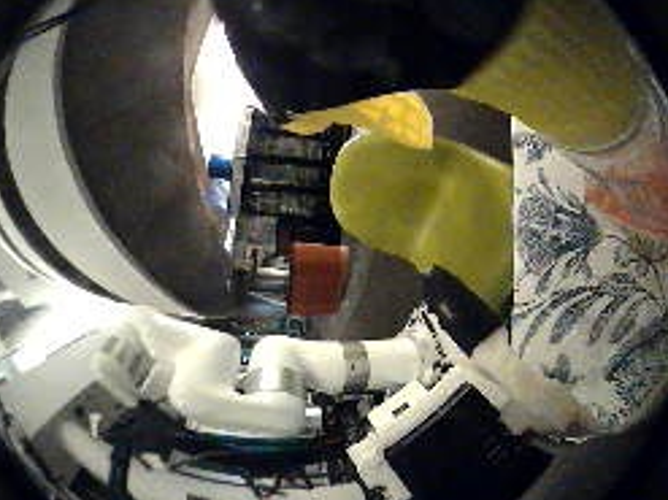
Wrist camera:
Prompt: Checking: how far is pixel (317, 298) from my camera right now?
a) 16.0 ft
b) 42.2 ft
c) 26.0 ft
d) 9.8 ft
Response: d

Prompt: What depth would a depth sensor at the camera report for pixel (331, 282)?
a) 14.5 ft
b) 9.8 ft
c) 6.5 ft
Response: b

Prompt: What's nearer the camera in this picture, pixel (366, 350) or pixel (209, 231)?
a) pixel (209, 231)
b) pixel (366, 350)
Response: b

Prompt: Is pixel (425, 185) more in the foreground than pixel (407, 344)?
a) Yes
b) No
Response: b

